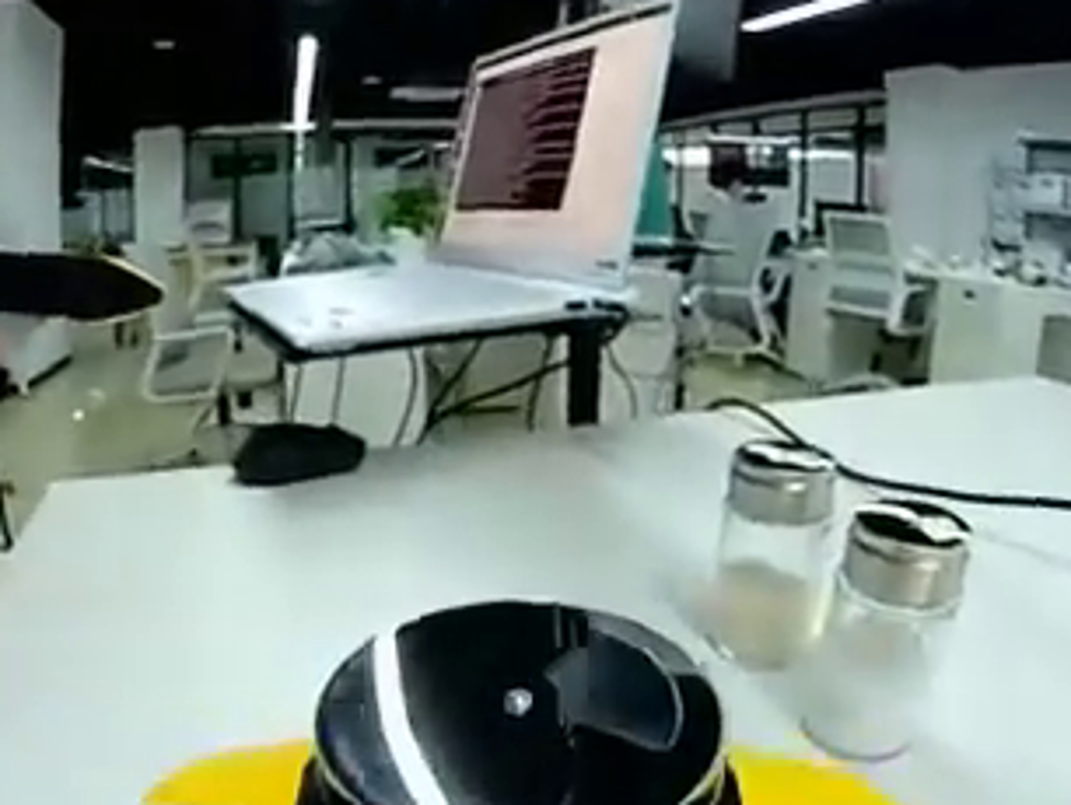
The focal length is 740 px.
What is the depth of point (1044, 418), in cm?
69.4
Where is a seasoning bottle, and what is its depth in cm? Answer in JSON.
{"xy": [761, 614], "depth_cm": 29.1}
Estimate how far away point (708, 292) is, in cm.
258.6
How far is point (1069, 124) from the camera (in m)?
3.791
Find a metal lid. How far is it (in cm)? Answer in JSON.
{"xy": [778, 484], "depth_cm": 27.9}
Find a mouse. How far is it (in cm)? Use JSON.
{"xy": [278, 456], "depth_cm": 50.8}
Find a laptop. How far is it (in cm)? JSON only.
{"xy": [558, 110], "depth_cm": 62.6}
